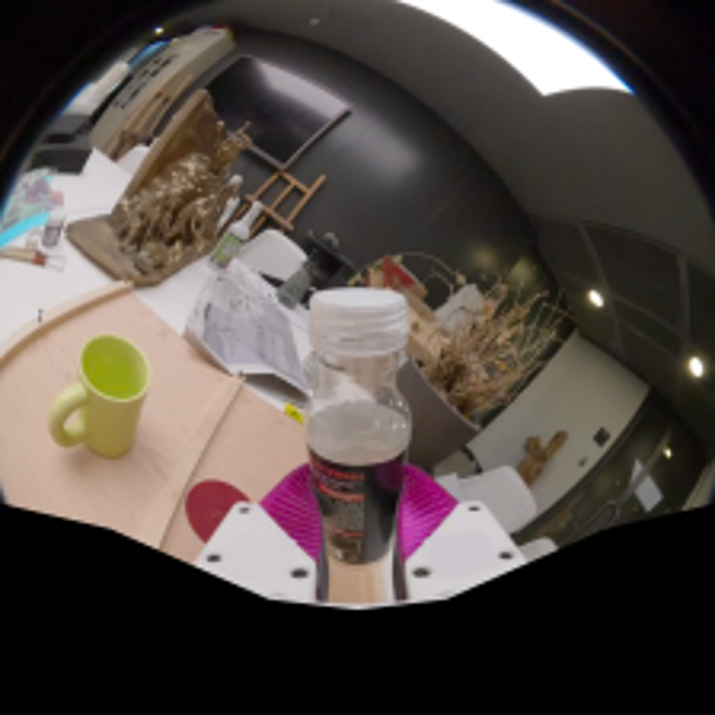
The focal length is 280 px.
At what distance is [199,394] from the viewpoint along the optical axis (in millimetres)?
349

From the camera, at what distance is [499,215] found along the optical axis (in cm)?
234.8

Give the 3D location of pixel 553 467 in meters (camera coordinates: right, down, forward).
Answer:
(2.625, 1.508, 2.833)

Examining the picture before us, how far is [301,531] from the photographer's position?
0.265 feet

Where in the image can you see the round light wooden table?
(46, 470)

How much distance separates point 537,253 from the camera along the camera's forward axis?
9.051ft

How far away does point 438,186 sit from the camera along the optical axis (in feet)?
7.13

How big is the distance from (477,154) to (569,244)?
132.0cm

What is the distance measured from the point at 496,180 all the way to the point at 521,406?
10.878 ft

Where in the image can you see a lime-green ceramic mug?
[106, 394]

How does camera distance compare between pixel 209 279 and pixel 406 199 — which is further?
pixel 406 199

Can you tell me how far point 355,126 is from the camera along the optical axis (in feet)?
6.05

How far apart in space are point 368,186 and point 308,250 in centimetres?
78.3

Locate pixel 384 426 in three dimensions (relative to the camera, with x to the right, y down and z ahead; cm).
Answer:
(0.9, 2.5, 9.7)

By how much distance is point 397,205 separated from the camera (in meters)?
2.21

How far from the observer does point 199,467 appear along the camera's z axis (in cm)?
26.1

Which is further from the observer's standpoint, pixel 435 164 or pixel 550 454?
pixel 550 454

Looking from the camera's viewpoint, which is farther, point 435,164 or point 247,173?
point 435,164

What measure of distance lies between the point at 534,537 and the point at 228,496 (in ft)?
12.37
